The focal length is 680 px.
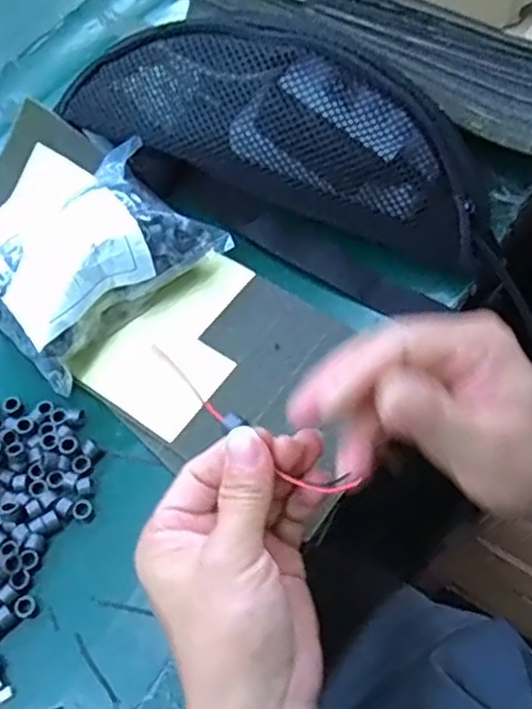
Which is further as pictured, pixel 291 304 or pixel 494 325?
pixel 291 304

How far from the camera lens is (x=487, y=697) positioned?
0.410 m

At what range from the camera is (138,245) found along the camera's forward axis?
38.2cm

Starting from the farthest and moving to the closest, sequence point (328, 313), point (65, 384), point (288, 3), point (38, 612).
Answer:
point (288, 3) > point (328, 313) > point (65, 384) > point (38, 612)

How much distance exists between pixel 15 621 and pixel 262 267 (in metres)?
0.244

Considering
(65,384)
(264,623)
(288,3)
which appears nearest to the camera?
(264,623)

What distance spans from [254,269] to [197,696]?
25.5 cm

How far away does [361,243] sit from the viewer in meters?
0.428

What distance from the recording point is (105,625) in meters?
0.329

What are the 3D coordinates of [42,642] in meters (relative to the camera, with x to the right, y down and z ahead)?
(-0.108, 0.140, 0.323)

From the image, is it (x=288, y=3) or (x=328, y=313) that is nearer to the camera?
(x=328, y=313)

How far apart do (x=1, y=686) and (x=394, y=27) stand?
0.440 meters

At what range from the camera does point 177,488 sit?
29.9 cm

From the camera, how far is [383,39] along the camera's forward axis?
45.0 cm

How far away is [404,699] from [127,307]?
0.961 feet

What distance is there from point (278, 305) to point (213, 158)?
4.20 inches

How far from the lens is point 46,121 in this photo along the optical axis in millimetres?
438

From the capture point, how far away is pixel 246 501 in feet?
0.886

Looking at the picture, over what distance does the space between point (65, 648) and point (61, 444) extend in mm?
102

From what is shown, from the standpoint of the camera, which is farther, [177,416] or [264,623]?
[177,416]

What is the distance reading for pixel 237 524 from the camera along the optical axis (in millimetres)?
265

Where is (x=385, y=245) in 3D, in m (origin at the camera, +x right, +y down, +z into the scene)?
(0.074, -0.068, 0.423)

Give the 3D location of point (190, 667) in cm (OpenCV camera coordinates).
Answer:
(-2.9, 12.0, 25.6)
